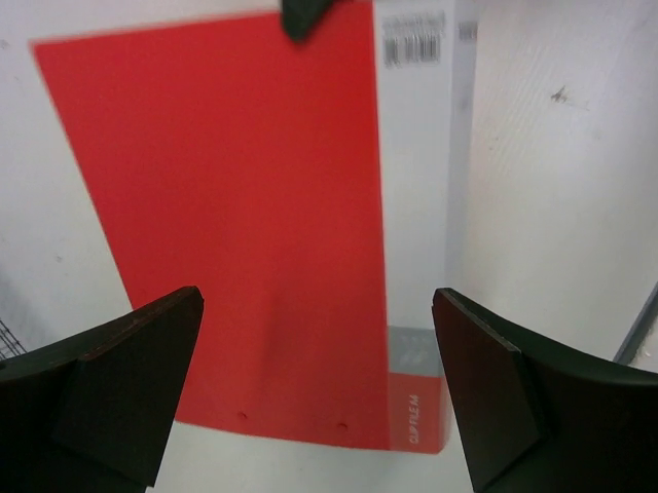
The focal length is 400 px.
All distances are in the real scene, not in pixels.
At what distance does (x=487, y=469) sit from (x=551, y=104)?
0.818 feet

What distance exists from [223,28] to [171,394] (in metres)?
0.163

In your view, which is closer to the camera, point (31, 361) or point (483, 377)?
point (31, 361)

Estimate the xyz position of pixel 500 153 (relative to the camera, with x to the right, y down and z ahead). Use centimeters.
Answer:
(11.6, -6.8, 27.6)

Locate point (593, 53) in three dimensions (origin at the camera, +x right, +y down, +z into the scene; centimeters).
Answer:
(16.8, -12.7, 25.5)

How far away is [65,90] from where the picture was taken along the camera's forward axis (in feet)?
0.722

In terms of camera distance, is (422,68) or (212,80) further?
(212,80)

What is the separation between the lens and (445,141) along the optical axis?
0.605 feet

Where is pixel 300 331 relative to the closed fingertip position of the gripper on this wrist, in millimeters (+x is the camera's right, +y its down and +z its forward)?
(-13, 33, 100)

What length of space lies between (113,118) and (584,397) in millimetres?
245

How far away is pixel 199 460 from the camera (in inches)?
14.61

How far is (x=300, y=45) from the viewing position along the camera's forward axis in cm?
18.3

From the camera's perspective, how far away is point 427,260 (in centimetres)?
21.1

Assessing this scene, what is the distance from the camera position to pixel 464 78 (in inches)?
7.13

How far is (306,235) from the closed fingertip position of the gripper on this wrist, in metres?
0.076

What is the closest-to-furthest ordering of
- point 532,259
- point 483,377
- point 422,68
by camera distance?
point 483,377 → point 422,68 → point 532,259

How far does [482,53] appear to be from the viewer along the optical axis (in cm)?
26.6

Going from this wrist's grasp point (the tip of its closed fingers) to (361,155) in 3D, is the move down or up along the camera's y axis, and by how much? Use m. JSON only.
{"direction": "up", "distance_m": 0.063}

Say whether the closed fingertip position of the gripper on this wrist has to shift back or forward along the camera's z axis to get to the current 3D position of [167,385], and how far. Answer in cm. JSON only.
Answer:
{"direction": "back", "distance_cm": 2.8}

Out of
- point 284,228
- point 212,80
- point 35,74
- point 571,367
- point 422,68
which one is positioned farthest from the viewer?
point 35,74

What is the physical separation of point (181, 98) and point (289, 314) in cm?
13.5

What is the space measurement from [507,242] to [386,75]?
0.541 feet

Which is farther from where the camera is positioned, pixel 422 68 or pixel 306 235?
pixel 306 235

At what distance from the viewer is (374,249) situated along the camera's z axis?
21.5 cm

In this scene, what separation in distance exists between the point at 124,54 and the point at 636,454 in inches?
9.71

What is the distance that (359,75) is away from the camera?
0.182 m

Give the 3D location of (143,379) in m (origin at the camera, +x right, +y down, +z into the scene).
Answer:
(-0.050, 0.034, 0.106)
